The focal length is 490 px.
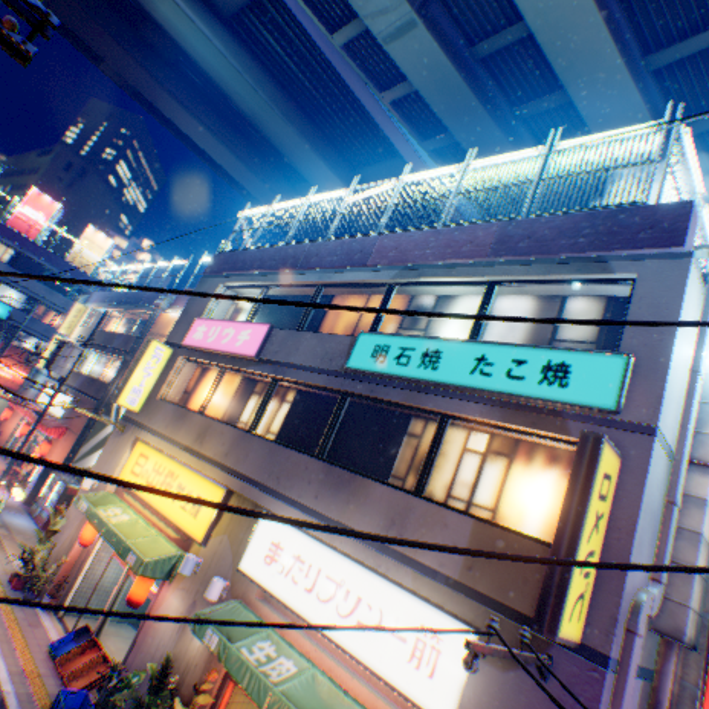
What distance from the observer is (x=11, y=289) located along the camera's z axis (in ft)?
142

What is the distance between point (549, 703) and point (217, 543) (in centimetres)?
783

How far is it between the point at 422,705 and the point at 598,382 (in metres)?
5.39

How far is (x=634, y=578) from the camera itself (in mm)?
6792

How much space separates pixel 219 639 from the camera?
909 centimetres

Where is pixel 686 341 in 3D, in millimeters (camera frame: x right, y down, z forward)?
(5283, -236, 7948)

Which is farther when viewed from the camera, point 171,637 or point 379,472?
point 171,637

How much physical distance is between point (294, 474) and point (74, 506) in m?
10.1

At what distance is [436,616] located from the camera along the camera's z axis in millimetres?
7812

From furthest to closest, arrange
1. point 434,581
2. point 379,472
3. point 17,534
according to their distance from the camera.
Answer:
point 17,534
point 379,472
point 434,581

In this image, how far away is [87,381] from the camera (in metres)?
28.8

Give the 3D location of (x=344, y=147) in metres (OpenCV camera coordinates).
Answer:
(-0.66, -13.38, 30.66)

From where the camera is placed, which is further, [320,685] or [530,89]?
[530,89]

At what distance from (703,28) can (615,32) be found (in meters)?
2.99

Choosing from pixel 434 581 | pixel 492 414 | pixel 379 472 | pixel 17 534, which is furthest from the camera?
pixel 17 534

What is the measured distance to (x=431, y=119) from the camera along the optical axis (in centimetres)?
2422

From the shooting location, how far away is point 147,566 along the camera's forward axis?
37.9ft

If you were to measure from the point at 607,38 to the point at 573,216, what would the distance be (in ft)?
36.2

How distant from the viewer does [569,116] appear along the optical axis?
21125 mm

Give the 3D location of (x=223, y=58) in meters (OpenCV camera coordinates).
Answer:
(-7.03, -15.92, 25.11)

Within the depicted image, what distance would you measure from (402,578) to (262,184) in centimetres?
3262

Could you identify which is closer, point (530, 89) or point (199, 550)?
point (199, 550)

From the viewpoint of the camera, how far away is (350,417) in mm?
11599
